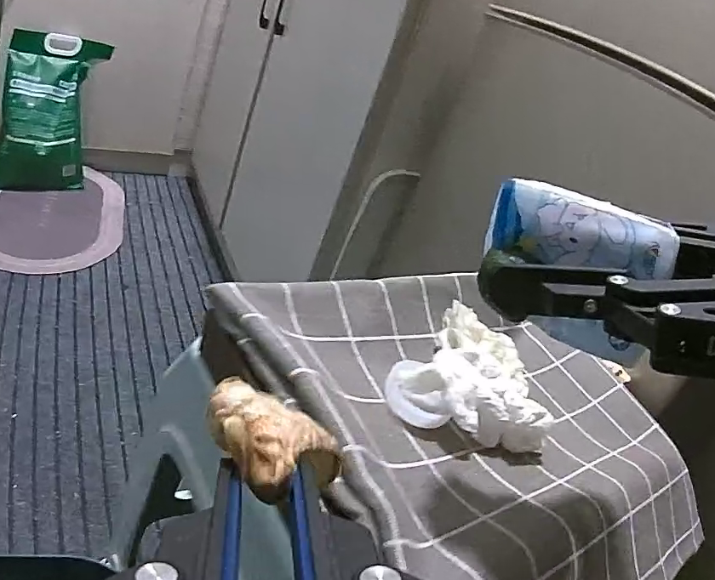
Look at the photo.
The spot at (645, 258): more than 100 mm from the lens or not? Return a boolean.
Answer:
true
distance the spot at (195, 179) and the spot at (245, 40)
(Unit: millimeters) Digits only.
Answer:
460
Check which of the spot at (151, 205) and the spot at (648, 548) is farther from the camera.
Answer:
spot at (151, 205)
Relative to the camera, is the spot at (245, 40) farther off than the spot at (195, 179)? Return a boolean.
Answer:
false
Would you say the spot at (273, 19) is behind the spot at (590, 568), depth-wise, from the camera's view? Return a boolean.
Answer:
true
